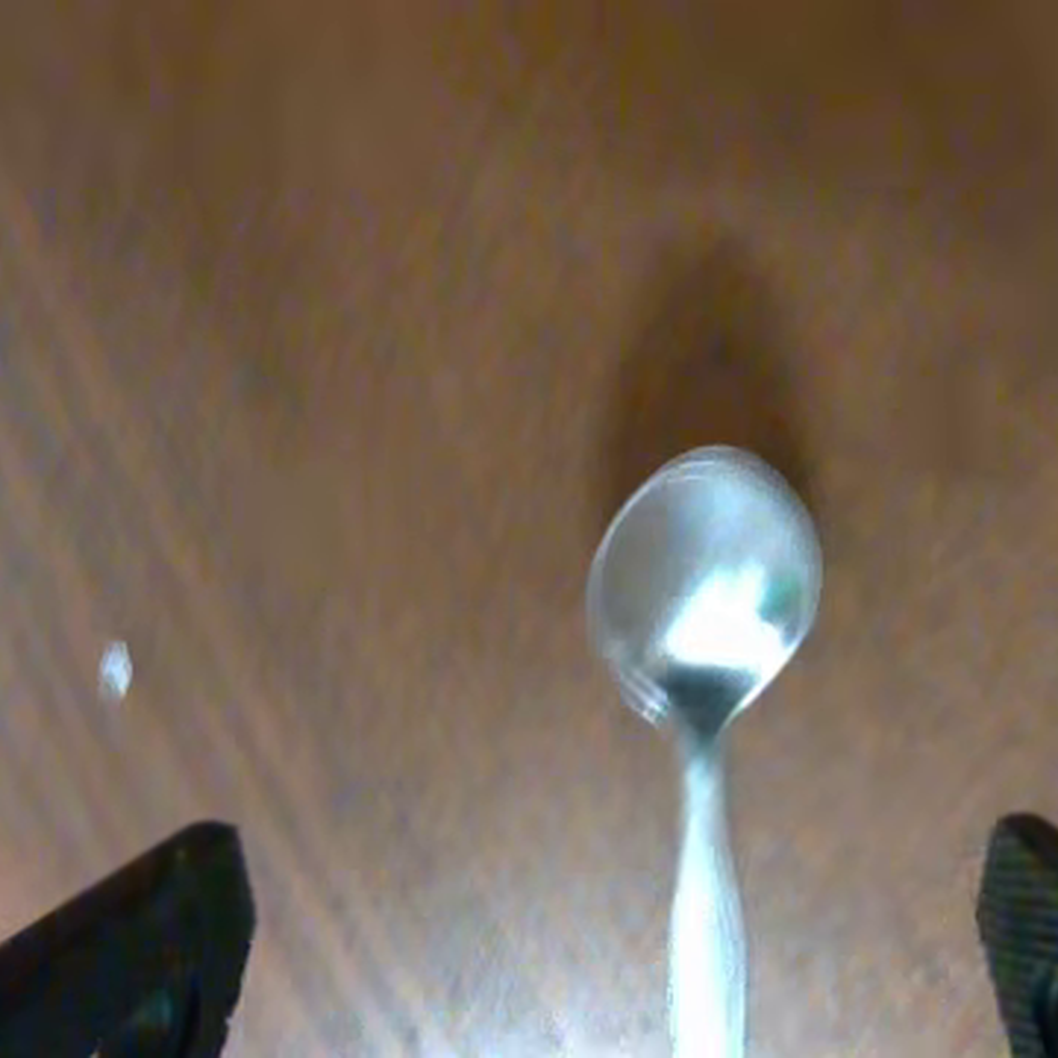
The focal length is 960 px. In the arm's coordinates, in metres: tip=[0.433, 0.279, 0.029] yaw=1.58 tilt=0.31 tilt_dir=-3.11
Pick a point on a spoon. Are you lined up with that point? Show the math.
Spoon: at (709, 559)
Where the gripper would land: (618, 732)
Error right in the image ≈ 0.011 m
Error up in the image ≈ 0.025 m
Image right, in the arm's axes = (cos(yaw), sin(yaw)) = (cos(1.58), sin(1.58)) = (-0.009, 1.000)
Image up, in the arm's axes = (-sin(yaw), cos(yaw)) = (-1.000, -0.009)
Move = error right · image right + error up · image up = 0.011 · (-0.009, 1.000) + 0.025 · (-1.000, -0.009) = (-0.025, 0.011) m
Target = tip + move = (0.433, 0.279) + (-0.025, 0.011) = (0.408, 0.290) m
Distance to move = √((-0.025)² + 0.011²) = 0.027 m
Lined up (within 0.02 m)? 0.027 ≥ 0.02, so no
